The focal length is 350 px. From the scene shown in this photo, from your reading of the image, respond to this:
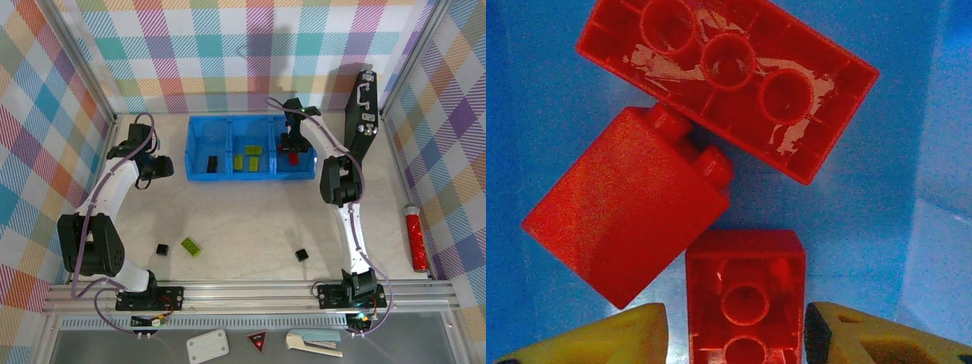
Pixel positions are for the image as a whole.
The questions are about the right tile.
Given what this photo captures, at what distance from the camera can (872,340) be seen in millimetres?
70

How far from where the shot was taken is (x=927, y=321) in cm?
10.3

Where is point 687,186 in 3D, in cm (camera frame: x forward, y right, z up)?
(8.0, -0.9, -0.1)

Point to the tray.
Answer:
[951, 108]

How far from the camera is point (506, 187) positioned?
10.6 centimetres

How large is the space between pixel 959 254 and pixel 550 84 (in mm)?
123

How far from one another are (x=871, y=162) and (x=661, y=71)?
0.068 metres

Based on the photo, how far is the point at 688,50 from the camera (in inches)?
3.19

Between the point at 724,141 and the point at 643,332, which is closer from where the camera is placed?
the point at 643,332

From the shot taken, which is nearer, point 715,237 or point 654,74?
point 654,74

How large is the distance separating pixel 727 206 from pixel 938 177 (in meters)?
0.064

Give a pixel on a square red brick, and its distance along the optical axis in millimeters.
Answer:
(623, 211), 81 millimeters

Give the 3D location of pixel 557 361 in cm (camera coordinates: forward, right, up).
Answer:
(6.5, -3.2, -3.4)

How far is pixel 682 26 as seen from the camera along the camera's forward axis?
8.6 cm

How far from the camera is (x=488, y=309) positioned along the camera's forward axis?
0.327ft

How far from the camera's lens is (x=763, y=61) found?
88 millimetres

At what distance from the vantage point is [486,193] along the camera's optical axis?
98 millimetres

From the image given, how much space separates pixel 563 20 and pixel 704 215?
70 millimetres

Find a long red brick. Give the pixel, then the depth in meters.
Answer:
(726,72), 0.086 meters
